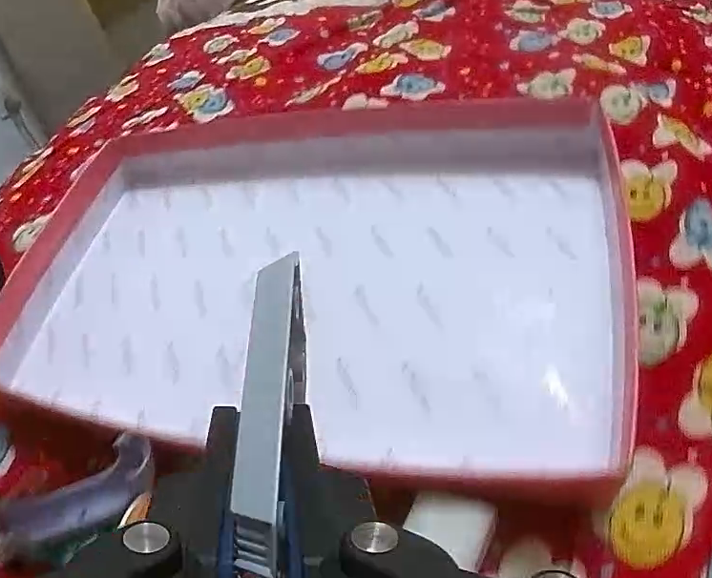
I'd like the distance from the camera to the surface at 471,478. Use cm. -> 15.8 cm from the camera.
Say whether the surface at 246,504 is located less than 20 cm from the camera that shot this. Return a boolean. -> true
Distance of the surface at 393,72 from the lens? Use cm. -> Somewhere near 38.0 cm.
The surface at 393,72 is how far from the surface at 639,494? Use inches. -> Around 12.0 in, point to point.
